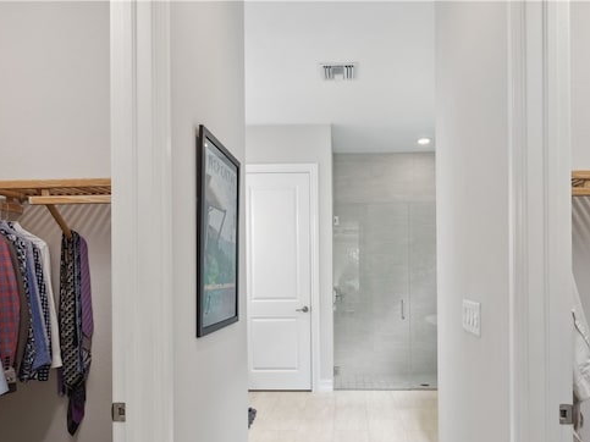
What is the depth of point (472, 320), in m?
1.806
